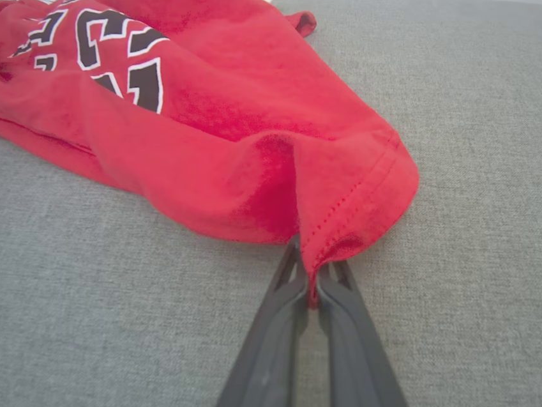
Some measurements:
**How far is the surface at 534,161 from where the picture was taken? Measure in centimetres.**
It's about 14.4 cm away.

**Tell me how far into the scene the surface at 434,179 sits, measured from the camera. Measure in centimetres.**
The camera is 14.5 cm from the surface at 434,179.

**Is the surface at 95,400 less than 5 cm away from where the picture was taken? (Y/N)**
N

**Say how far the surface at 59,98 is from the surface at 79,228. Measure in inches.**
Roughly 3.1 in.

